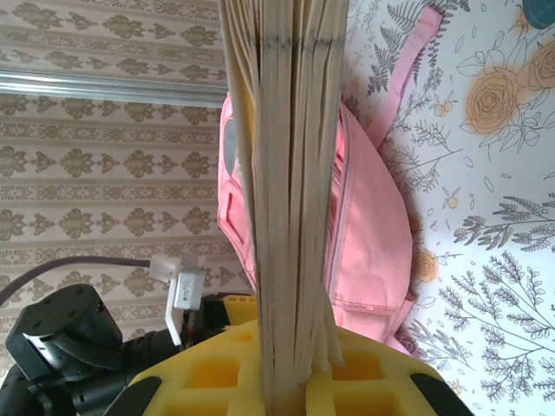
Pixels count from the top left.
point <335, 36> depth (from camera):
2 in
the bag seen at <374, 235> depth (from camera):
12 in
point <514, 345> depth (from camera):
9 in
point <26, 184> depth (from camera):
29 in
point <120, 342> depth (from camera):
12 in
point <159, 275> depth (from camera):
13 in
